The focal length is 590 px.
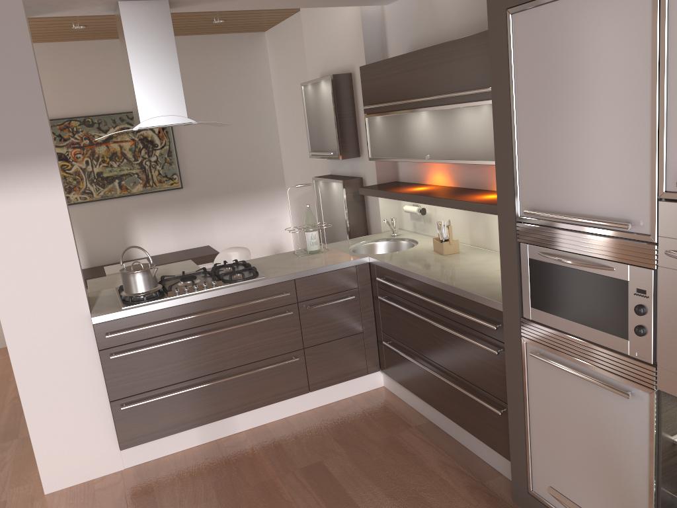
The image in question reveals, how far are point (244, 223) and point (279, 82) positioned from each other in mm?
1516

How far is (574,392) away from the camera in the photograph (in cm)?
215

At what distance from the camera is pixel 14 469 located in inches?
132

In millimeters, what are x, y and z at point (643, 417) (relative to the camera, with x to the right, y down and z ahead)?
(978, 522, 1879)

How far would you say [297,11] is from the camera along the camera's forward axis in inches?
205

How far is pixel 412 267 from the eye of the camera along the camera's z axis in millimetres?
3214

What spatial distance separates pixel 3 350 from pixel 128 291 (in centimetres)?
316

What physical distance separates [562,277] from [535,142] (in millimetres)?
488

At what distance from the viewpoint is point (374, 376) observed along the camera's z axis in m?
3.82

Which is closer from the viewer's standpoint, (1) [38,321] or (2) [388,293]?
(1) [38,321]

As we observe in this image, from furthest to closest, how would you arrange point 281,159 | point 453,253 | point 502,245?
point 281,159, point 453,253, point 502,245

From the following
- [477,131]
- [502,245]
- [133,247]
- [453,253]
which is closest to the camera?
[502,245]

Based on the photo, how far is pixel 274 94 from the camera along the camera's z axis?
6196 millimetres

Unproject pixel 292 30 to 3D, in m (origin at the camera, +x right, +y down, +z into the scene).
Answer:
(-0.42, -2.06, 5.42)

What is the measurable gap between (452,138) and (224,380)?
5.90 ft

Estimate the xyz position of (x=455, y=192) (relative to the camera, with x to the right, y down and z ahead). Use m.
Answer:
(0.67, -0.35, 3.33)

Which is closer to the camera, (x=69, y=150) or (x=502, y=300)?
(x=502, y=300)

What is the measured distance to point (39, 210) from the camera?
9.37 ft

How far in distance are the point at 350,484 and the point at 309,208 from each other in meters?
1.70

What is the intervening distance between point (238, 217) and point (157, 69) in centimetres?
329

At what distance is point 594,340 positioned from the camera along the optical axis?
2.00 meters

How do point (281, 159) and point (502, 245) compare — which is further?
point (281, 159)

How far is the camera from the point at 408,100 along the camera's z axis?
323cm
